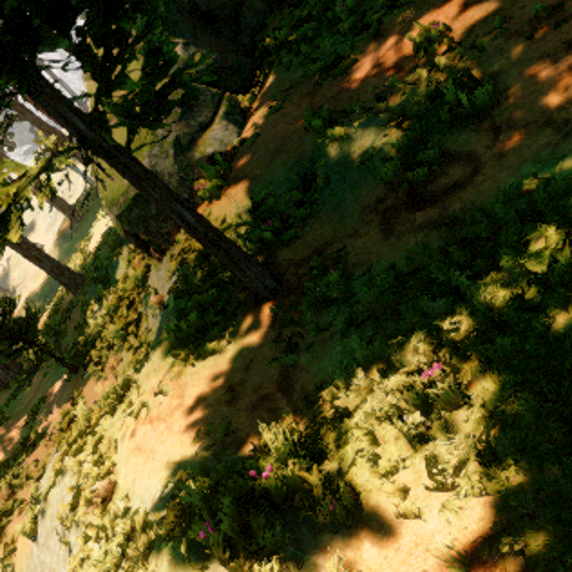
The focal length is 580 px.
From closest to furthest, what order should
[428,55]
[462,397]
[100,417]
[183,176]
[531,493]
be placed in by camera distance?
[531,493] → [462,397] → [428,55] → [100,417] → [183,176]

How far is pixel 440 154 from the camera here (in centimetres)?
671

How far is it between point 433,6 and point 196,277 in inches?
199

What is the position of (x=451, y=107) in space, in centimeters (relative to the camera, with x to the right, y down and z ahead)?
(187, -205, 693)

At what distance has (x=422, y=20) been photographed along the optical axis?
330 inches

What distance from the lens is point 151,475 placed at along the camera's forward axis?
244 inches

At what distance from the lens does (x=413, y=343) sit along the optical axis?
201 inches

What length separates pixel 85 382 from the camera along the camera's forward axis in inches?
519

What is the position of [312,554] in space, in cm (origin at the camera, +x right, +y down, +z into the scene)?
(17, 195, 419)

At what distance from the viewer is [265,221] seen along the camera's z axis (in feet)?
27.2

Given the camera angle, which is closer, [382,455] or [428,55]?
[382,455]

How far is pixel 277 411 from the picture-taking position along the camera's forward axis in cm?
587

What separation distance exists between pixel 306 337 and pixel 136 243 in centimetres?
590

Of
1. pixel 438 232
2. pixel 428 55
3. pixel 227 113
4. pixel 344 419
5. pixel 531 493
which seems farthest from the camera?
pixel 227 113

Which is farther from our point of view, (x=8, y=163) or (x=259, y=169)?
(x=259, y=169)

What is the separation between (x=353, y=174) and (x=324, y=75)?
8.94ft

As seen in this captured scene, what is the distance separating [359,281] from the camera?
6.44m

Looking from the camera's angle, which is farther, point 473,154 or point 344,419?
point 473,154

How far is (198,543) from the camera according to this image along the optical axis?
445cm

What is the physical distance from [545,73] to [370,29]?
362 cm

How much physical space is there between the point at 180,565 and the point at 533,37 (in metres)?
6.37

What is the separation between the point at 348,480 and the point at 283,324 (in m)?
2.45

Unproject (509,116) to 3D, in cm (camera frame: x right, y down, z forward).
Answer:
(228, -175, 628)
